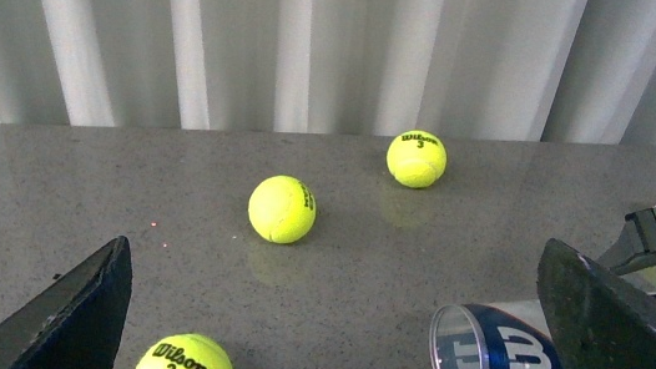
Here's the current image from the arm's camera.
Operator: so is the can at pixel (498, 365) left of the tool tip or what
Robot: No
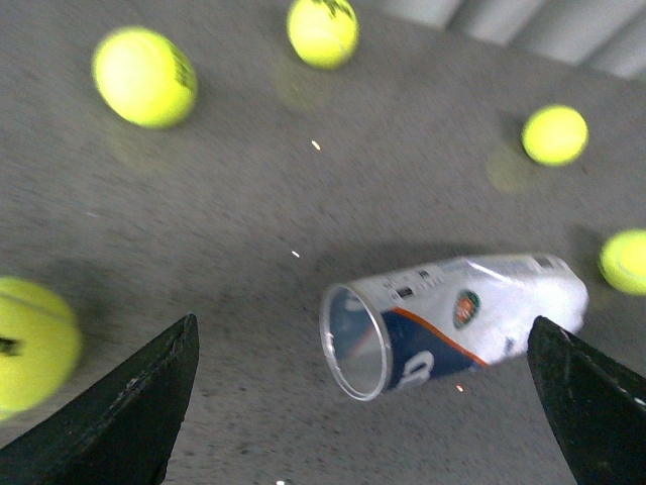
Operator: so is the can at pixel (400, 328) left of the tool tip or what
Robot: No
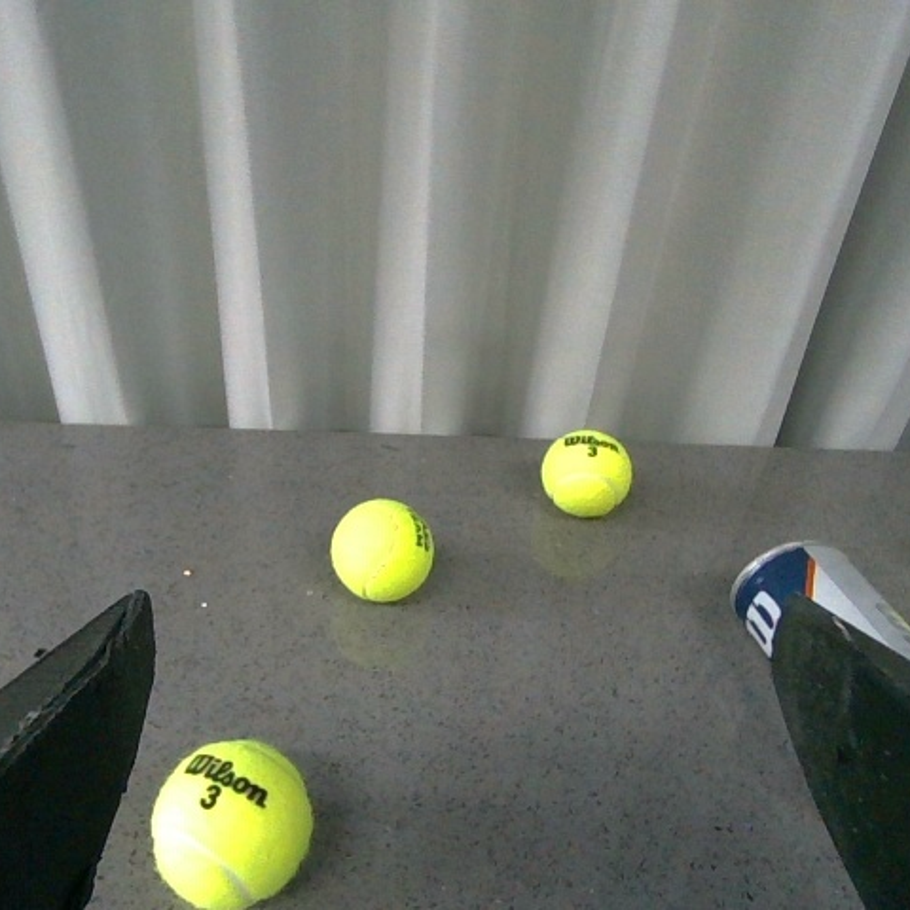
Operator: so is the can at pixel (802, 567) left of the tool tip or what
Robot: No
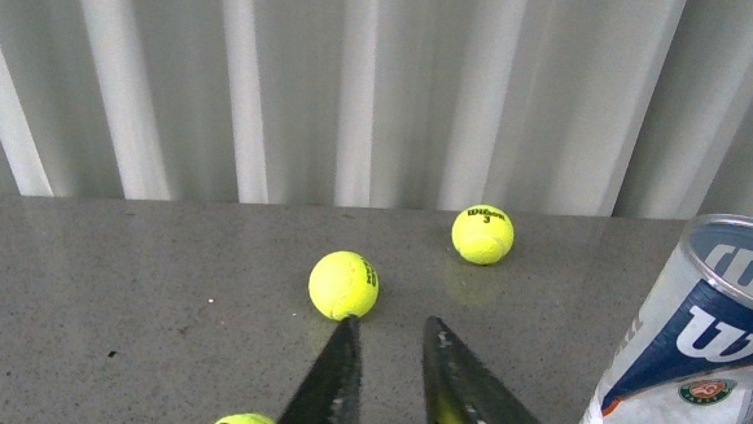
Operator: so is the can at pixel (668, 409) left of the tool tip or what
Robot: No
